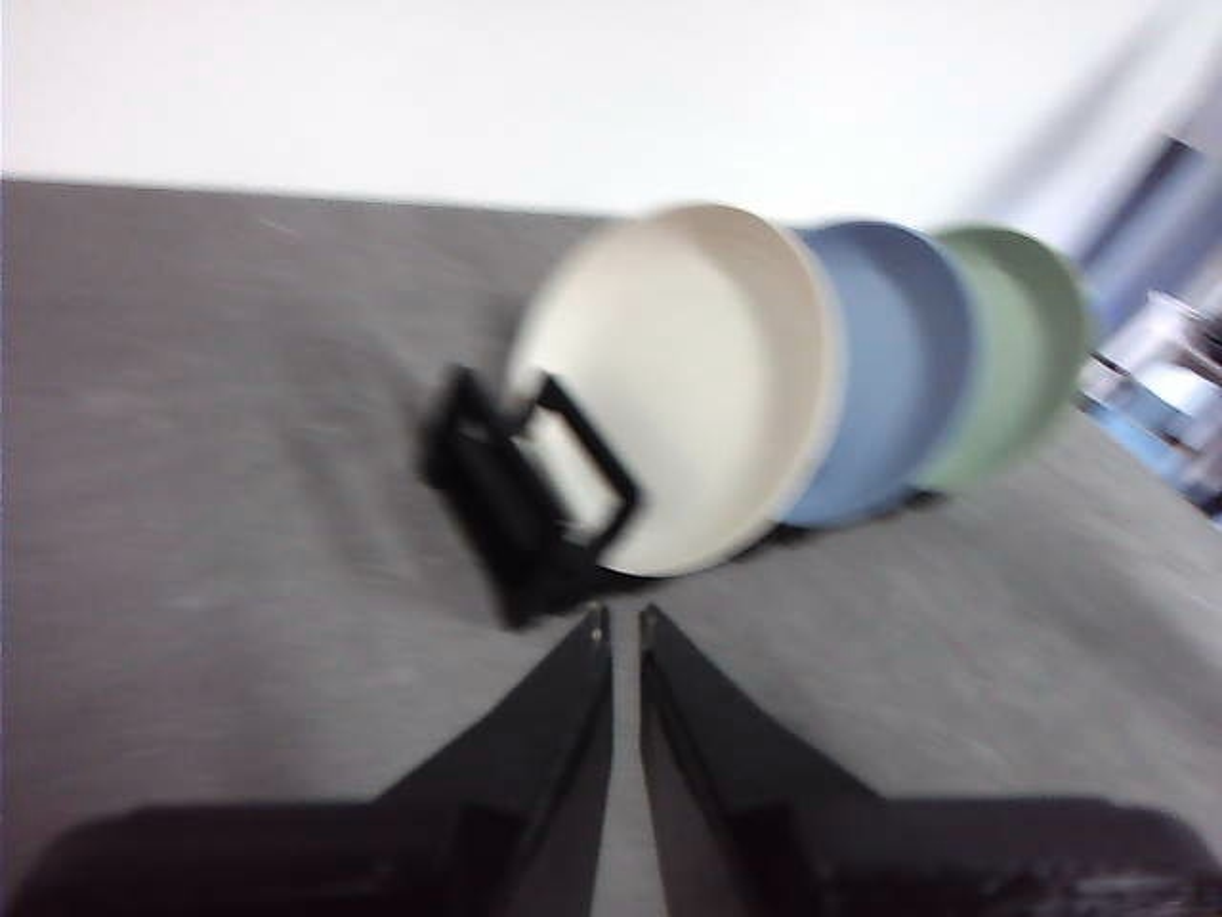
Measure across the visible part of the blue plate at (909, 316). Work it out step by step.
Real size ≈ 17.9 cm
Edge pixels: (874, 513), (891, 225)
Size in the image = √((891 − 874)² + (513 − 225)²) = 289 px
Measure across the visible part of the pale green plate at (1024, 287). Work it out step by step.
Real size ≈ 17.3 cm
Edge pixels: (998, 468), (1018, 234)
Size in the image = √((1018 − 998)² + (468 − 234)²) = 235 px
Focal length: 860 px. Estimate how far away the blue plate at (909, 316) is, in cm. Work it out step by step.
Distance = focal length × real size ÷ size in the image = 860 × 17.9 ÷ 289 = 53.3 cm
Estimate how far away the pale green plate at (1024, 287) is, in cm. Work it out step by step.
Distance = focal length × real size ÷ size in the image = 860 × 17.3 ÷ 235 = 63.3 cm
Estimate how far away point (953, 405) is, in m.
0.488
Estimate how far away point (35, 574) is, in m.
0.367
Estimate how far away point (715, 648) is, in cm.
47.8
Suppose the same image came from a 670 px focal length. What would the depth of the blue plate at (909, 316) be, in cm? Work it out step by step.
Distance = focal length × real size ÷ size in the image = 670 × 17.9 ÷ 289 = 41.5 cm
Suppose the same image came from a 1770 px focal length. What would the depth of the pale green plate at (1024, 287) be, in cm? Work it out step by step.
Distance = focal length × real size ÷ size in the image = 1770 × 17.3 ÷ 235 = 130.3 cm
